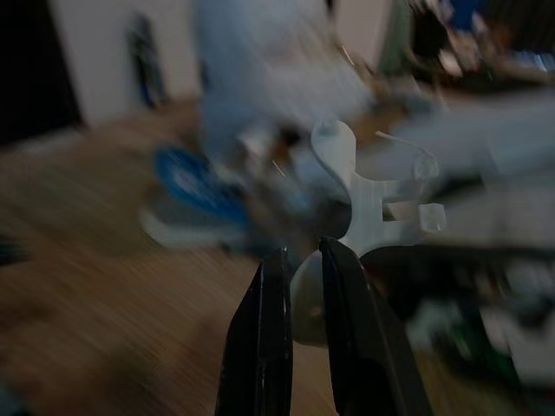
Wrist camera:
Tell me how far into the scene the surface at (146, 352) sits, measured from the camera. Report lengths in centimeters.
18.5 centimeters.

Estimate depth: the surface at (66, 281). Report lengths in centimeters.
22.1 centimeters.

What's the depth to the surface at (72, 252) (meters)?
0.242 meters.

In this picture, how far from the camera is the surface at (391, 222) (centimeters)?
11.5 centimeters.

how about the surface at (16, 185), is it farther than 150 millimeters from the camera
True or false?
True.

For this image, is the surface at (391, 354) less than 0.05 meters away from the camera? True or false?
False.

